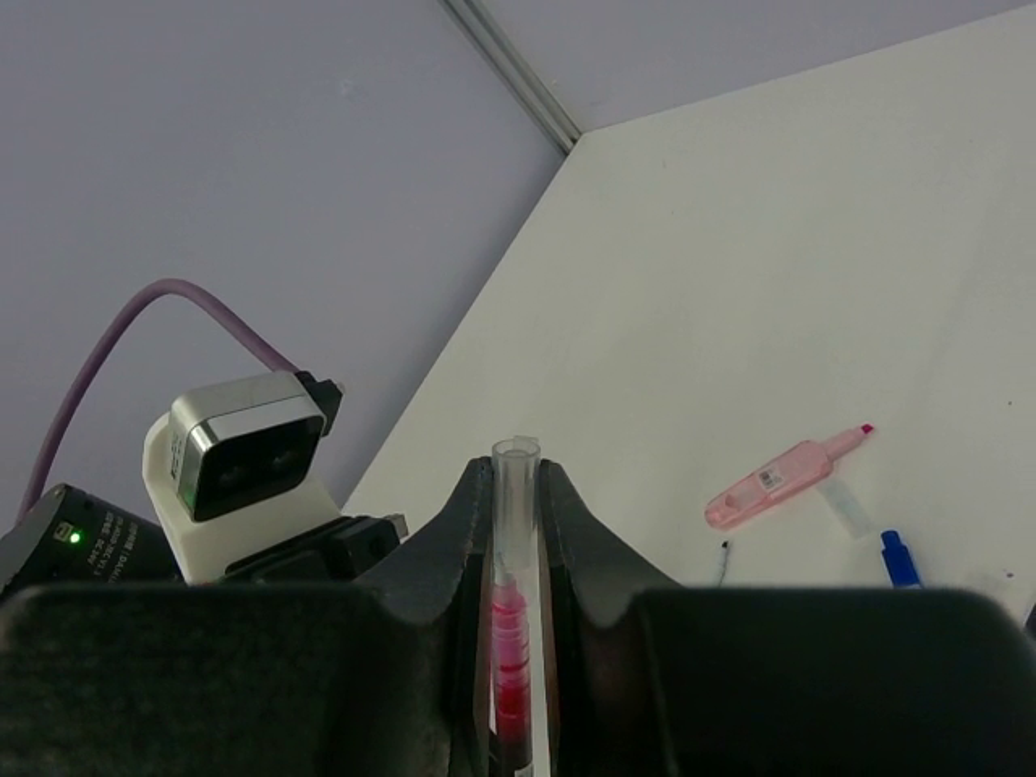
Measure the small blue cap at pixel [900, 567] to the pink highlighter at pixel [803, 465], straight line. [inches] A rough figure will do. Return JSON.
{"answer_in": 3}
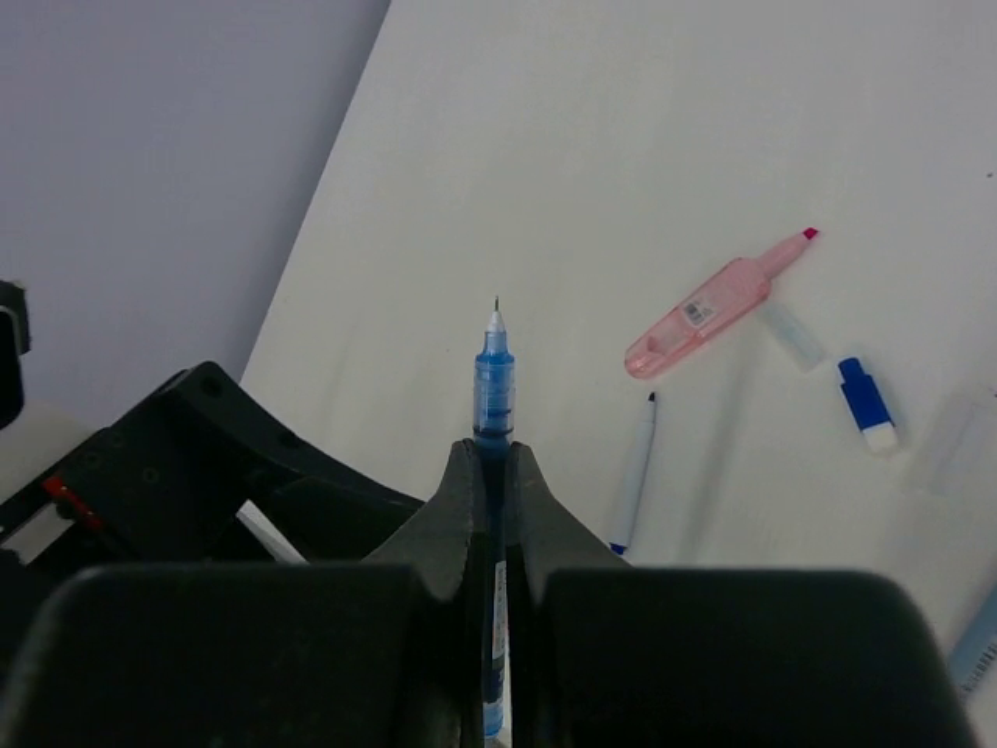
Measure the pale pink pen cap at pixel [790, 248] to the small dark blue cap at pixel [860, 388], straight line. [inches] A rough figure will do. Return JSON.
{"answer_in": 3}
